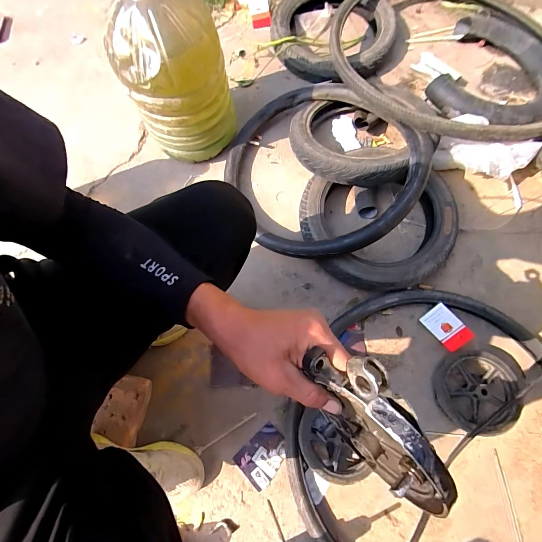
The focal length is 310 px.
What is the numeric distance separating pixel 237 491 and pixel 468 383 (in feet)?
1.66

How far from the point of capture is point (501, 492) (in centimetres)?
58.8

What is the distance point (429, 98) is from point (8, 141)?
93.0 centimetres

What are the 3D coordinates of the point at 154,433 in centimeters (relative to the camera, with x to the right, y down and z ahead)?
(-24.0, 33.6, 63.7)

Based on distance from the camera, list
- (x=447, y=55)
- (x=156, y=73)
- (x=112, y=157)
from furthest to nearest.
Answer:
(x=447, y=55), (x=112, y=157), (x=156, y=73)

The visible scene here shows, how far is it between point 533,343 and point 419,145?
478 millimetres

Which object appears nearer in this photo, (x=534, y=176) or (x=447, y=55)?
(x=534, y=176)

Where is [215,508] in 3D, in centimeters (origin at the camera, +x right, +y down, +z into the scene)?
(-10.8, 45.8, 59.7)

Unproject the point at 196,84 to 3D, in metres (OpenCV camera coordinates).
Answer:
(-0.146, -0.367, 0.609)

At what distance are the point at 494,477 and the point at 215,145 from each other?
3.068 feet

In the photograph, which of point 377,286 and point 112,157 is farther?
point 112,157

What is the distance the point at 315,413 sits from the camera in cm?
62.5

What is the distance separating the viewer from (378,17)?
0.93m

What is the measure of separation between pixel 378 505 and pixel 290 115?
93.3 centimetres

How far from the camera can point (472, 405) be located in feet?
1.99

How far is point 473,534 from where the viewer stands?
1.871ft

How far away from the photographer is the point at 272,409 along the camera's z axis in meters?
0.65

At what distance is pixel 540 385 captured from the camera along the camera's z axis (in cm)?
63.7

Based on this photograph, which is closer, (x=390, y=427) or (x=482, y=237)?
(x=390, y=427)

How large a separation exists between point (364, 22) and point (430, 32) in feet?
0.68

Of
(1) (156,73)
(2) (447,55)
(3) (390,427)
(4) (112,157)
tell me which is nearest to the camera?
(3) (390,427)

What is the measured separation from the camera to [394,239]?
750 mm

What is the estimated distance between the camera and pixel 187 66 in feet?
1.89
